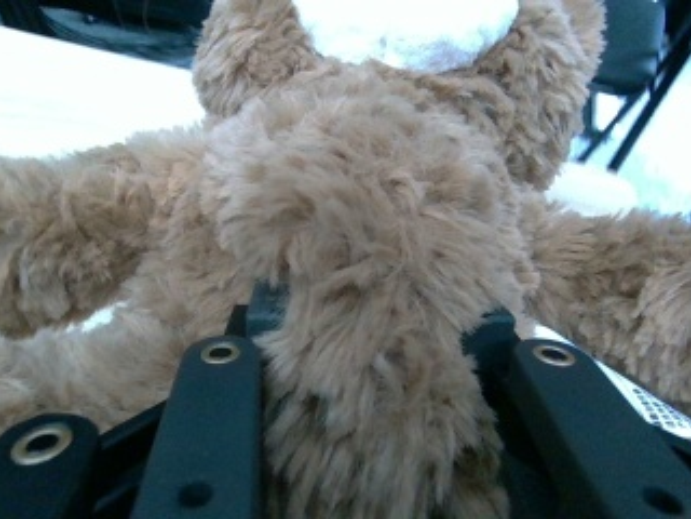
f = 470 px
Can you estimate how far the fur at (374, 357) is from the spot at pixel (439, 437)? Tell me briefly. About 15 millimeters apart.
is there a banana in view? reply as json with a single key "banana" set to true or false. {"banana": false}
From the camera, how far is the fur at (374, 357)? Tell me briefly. Close to 71 millimeters.
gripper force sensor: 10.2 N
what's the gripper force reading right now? 10.2 N
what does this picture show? a close-up of a fuzzy tan plush toy with a black gripper around part of it.
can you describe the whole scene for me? a fluffy light brown stuffed animal with a white patch on its face fills most of the view, with part of it between two dark gripper fingers. behind it there are bright white surfaces and some dark furniture in the top right corner.
